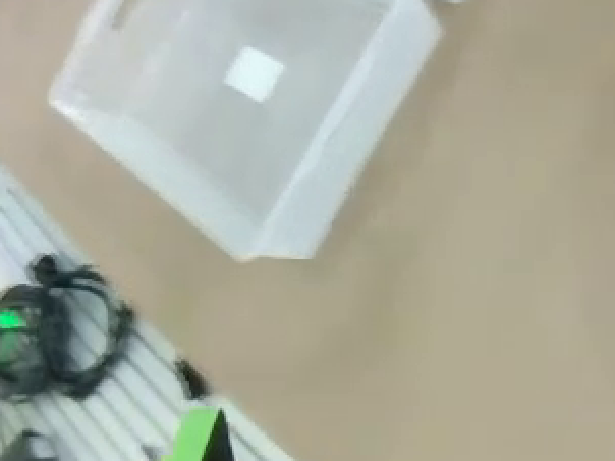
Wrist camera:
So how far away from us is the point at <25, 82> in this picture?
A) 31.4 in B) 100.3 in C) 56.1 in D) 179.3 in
A
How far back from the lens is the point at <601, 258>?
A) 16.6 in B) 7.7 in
A
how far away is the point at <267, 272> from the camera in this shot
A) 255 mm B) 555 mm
B
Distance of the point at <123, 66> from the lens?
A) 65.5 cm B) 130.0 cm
A
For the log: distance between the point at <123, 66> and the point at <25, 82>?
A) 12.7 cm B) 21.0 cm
B
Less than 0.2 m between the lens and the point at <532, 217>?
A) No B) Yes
A
